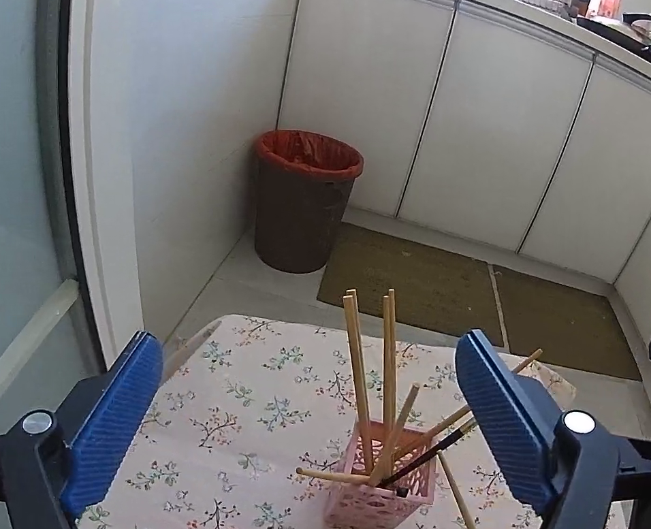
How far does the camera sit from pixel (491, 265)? approximately 1.262 m
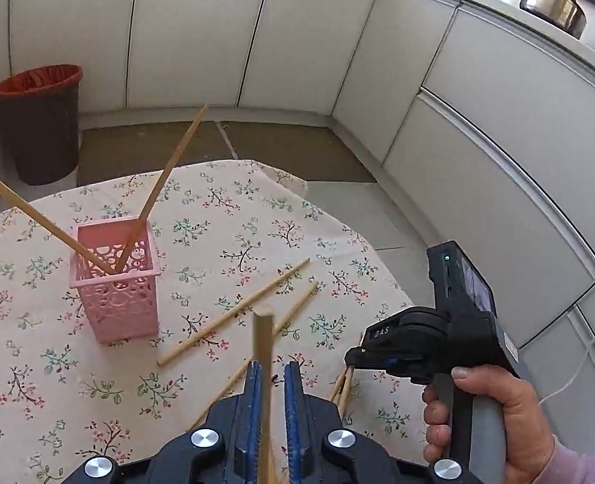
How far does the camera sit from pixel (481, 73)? approximately 0.738 m
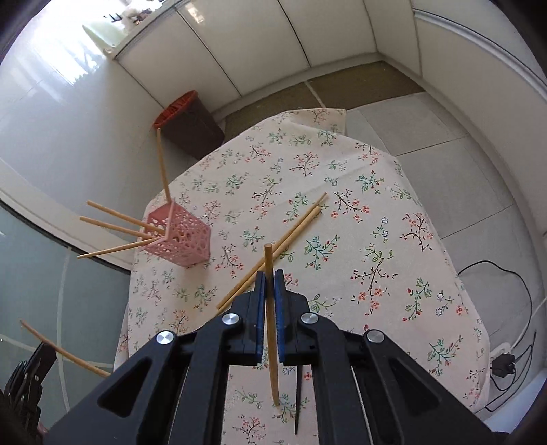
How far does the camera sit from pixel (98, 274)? approximately 0.388 m
